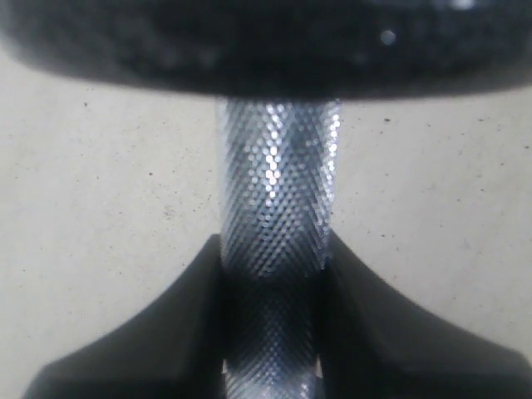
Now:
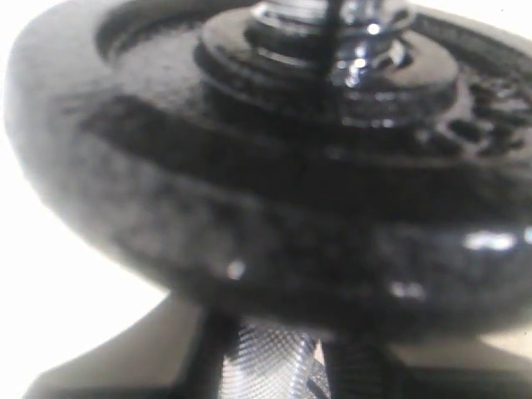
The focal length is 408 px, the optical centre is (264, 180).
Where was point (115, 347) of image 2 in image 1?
on the gripper
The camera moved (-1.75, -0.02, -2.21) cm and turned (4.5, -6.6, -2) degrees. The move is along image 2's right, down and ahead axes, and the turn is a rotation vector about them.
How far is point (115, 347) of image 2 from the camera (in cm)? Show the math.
Match in image 1: it moves with the camera, so can't triangulate
Estimated depth: about 6.5 cm
